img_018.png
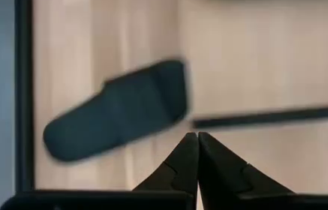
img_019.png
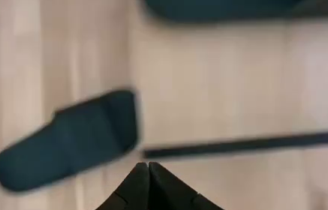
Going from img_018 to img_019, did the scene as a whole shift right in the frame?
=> no
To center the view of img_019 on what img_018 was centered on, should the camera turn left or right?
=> left
